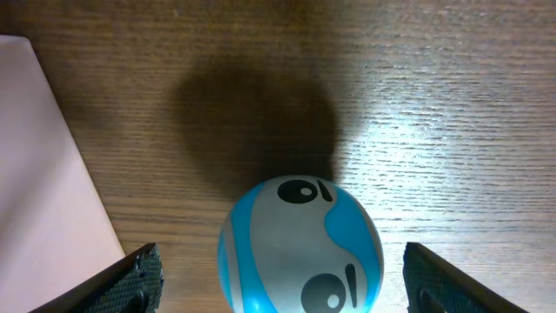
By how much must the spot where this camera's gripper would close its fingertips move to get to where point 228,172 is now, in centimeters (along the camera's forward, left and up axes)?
(2.5, 2.0, 2.8)

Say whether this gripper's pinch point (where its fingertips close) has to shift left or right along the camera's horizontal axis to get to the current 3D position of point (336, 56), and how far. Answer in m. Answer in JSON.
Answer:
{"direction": "right", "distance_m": 0.020}

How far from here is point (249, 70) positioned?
9.2cm

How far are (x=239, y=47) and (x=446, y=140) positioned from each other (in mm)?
85

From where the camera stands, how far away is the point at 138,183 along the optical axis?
0.407 feet

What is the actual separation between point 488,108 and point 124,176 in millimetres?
146

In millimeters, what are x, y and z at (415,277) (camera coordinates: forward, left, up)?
(86, -43, -38)

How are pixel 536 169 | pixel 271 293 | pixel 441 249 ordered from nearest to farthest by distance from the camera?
pixel 271 293, pixel 536 169, pixel 441 249

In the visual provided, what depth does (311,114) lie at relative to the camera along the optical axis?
10.2cm

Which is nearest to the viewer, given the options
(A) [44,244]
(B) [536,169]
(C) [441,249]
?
(A) [44,244]

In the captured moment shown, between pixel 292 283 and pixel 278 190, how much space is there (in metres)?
0.03

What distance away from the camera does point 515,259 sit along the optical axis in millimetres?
160

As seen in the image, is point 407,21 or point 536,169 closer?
point 407,21

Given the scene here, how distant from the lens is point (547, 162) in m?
0.12

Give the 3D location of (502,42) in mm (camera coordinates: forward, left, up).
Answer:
(86, -70, 35)

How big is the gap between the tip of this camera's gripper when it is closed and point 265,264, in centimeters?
1.7

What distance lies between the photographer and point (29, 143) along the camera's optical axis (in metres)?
0.09

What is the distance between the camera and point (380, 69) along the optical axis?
92 mm

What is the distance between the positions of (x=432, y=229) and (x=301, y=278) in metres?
0.10

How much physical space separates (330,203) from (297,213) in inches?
0.45

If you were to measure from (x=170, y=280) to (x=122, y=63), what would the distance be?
13.8 centimetres

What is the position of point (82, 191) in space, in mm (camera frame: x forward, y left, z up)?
(118, 81, -15)

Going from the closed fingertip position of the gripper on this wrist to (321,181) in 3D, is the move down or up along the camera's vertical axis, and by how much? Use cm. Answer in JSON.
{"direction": "up", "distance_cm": 2.6}

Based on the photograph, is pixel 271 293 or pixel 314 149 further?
pixel 314 149

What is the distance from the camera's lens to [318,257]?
0.08 metres

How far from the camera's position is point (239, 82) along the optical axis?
3.73 inches

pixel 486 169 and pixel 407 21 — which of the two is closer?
pixel 407 21
